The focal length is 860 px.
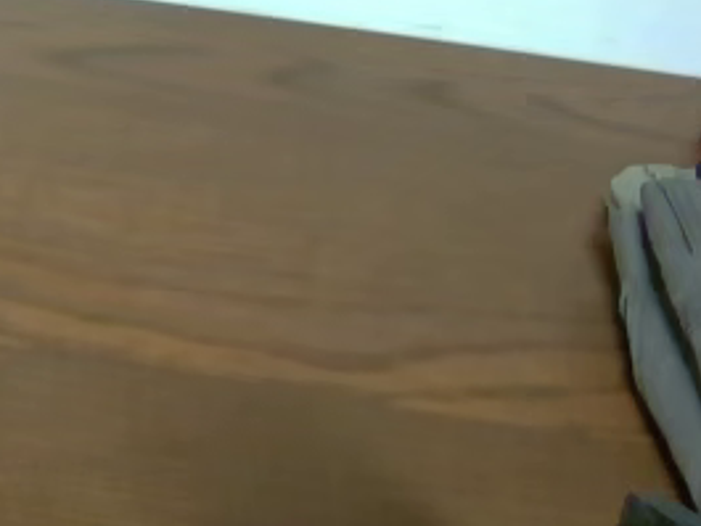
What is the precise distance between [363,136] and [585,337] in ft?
0.556

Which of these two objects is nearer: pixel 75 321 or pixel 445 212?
pixel 75 321

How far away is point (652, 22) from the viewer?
0.610 meters

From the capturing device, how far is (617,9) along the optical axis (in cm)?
60.4

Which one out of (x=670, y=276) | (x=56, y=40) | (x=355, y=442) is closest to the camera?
(x=355, y=442)

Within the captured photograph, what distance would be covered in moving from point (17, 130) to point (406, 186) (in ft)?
0.675

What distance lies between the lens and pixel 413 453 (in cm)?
31.9

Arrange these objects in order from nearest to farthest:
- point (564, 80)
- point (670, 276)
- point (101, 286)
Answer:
point (101, 286)
point (670, 276)
point (564, 80)

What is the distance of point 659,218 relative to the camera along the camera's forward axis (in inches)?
17.24

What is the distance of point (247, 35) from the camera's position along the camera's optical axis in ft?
1.860

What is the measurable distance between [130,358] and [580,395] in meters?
0.178

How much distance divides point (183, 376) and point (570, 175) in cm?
27.1

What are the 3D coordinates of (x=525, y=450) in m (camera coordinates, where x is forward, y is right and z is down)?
(0.333, 0.062, 0.069)

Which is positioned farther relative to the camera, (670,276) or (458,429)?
(670,276)

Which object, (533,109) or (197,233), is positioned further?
(533,109)

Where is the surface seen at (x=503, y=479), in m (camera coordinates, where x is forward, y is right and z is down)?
(0.319, 0.052, 0.076)

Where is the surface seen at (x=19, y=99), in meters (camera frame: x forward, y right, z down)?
(0.451, -0.183, -0.091)

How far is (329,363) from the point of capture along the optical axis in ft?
1.129

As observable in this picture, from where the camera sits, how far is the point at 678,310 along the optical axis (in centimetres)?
39.5

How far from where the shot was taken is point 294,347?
1.141ft

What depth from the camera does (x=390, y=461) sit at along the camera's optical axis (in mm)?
313

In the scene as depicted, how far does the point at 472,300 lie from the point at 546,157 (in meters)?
0.151

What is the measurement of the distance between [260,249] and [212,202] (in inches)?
1.63
